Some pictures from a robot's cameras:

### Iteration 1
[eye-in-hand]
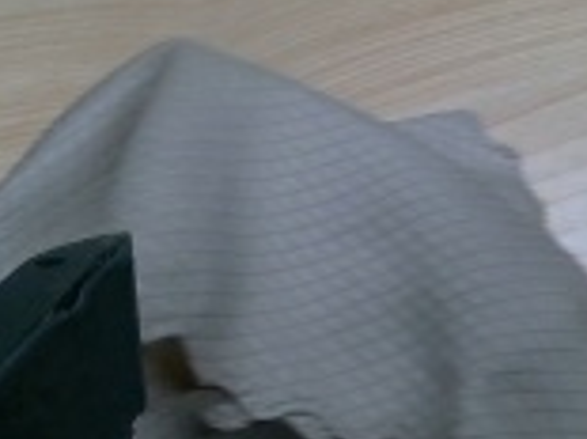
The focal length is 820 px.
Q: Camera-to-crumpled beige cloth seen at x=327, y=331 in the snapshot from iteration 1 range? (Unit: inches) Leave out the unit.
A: 4.8

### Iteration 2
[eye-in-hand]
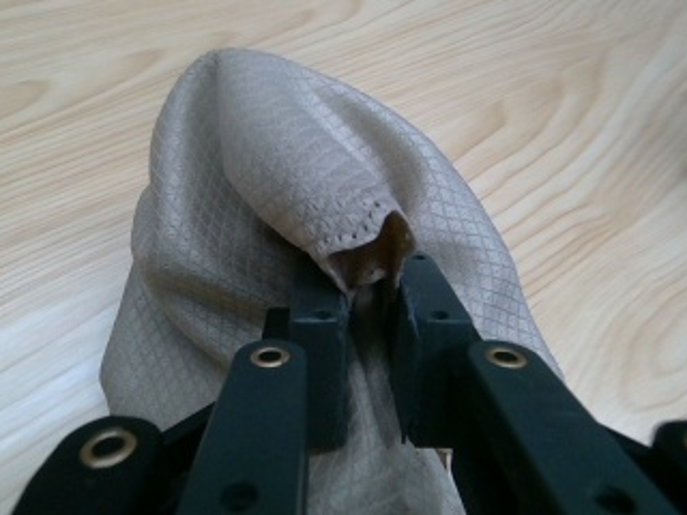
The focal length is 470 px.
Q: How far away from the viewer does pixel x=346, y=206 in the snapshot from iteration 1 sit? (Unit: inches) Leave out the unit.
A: 5.1

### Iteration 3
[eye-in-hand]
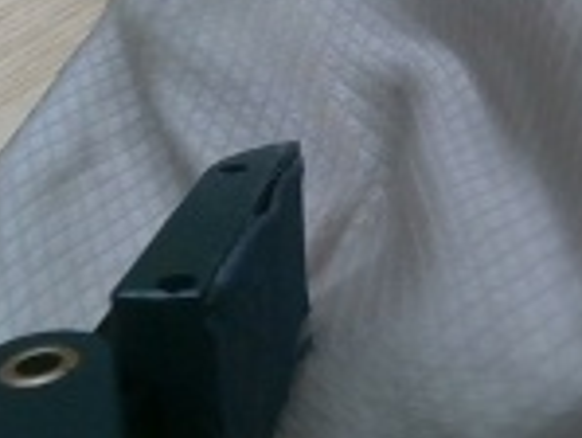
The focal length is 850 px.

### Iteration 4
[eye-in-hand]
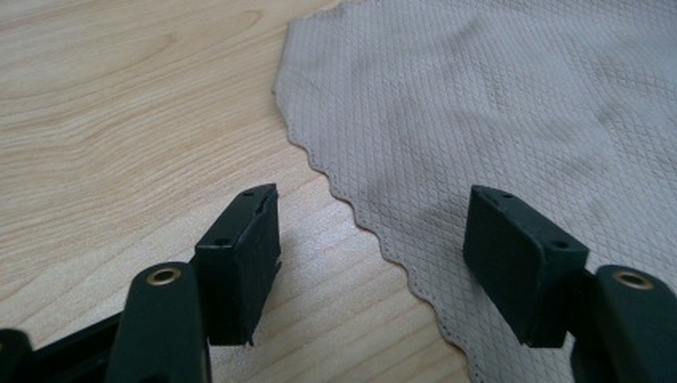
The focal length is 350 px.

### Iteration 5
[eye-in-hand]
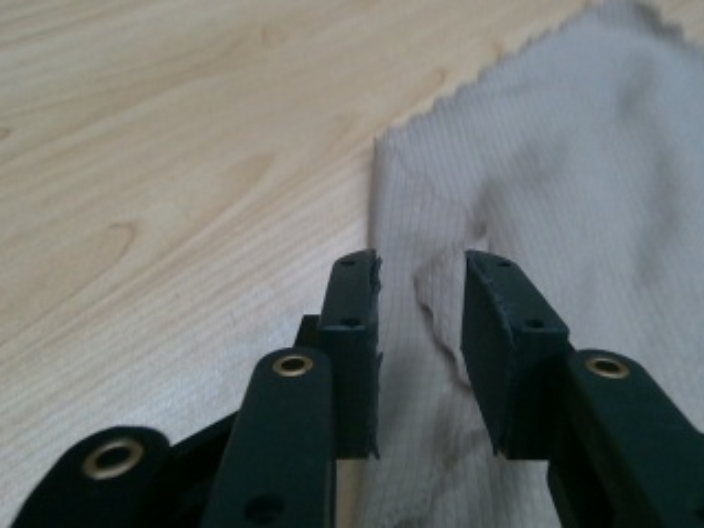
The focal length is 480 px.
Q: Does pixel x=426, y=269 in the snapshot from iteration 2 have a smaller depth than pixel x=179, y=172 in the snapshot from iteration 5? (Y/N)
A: Y
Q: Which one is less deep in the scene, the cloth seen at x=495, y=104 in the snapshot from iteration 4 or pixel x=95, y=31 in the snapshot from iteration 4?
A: cloth seen at x=495, y=104 in the snapshot from iteration 4

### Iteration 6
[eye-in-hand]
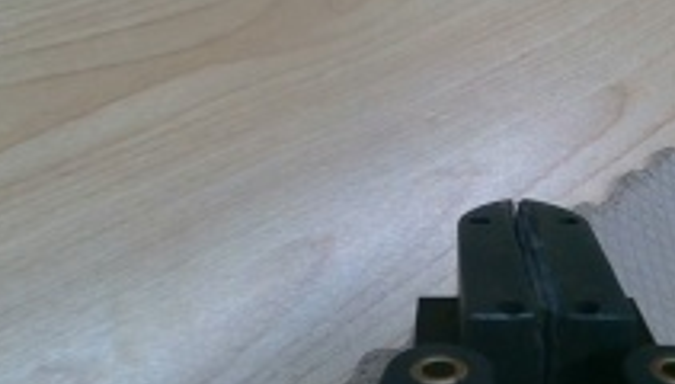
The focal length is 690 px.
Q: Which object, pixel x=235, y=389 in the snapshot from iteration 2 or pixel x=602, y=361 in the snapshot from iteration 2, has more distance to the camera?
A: pixel x=602, y=361 in the snapshot from iteration 2
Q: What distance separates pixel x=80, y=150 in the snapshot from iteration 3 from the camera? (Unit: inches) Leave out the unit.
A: 5.1
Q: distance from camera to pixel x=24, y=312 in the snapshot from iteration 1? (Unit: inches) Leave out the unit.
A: 3.0
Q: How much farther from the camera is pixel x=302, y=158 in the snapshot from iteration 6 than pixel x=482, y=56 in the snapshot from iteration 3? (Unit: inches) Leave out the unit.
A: 1.8
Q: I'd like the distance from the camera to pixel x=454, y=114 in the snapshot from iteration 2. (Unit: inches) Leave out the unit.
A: 8.8
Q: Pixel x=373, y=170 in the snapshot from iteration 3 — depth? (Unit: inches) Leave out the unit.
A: 4.5
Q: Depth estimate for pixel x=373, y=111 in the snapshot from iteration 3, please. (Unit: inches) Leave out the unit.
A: 4.5
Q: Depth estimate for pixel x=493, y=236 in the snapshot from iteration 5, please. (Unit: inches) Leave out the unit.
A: 6.1
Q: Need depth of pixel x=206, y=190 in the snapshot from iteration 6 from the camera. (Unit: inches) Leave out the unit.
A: 5.8
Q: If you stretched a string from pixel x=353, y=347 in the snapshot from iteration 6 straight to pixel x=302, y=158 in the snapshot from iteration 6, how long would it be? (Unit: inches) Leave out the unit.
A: 1.7
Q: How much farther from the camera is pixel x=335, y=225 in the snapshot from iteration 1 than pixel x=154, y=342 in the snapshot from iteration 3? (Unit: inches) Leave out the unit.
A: 2.3
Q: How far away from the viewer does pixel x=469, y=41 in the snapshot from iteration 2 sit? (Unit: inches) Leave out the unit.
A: 10.2
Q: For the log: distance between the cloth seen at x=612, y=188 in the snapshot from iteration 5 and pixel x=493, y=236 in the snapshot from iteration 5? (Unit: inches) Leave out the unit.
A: 2.0
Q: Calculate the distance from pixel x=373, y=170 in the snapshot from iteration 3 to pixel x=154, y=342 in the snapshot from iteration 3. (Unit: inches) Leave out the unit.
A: 2.0
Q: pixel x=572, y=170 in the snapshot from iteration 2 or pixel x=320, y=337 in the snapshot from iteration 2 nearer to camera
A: pixel x=320, y=337 in the snapshot from iteration 2
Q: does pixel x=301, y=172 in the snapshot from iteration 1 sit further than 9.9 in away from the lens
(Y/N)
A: N
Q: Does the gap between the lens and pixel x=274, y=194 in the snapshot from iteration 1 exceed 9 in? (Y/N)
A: N
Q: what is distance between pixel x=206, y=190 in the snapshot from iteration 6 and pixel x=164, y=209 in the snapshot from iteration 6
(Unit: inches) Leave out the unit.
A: 0.4
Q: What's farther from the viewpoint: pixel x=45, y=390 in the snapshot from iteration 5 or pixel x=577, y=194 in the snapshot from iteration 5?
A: pixel x=577, y=194 in the snapshot from iteration 5
